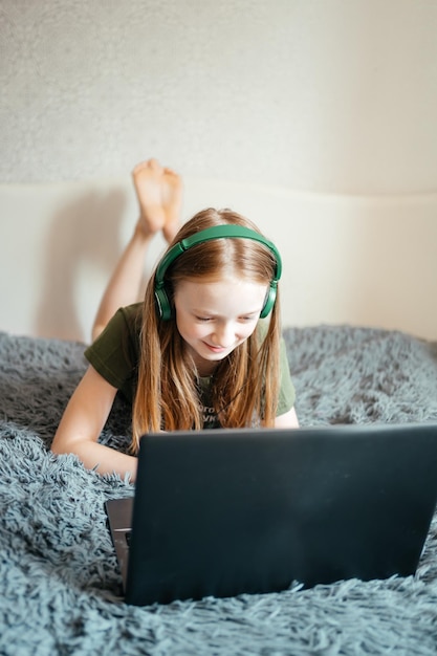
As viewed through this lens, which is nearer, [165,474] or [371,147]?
[165,474]

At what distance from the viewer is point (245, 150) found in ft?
5.50

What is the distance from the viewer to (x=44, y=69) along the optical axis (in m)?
1.54

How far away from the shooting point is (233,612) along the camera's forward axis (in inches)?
28.7

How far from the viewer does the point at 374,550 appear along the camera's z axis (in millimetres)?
756

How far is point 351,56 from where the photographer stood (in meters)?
1.64

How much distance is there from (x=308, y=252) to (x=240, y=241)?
812 millimetres

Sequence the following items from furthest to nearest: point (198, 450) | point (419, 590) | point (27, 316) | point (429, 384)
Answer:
point (27, 316) > point (429, 384) > point (419, 590) > point (198, 450)

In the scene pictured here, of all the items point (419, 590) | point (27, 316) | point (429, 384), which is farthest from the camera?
point (27, 316)

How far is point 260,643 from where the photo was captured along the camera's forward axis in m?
0.69

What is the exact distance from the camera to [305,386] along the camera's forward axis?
1408 mm

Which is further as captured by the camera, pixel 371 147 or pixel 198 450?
pixel 371 147

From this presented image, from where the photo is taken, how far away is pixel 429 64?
1.63 metres

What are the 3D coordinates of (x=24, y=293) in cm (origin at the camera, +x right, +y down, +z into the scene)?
(-49, -9, 165)

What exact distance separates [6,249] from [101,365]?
26.4 inches

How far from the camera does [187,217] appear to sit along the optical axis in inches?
64.4

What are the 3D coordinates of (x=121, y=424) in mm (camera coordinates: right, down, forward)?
(-175, 174, 1182)

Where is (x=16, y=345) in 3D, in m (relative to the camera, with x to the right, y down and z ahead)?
(-0.46, 0.04, 1.49)

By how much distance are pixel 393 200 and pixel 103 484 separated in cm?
112

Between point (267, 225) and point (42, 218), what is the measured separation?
0.56 meters

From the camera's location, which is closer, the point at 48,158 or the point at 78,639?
the point at 78,639

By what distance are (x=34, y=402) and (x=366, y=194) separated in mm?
1033

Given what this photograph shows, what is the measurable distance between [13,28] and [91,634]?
1.34 meters
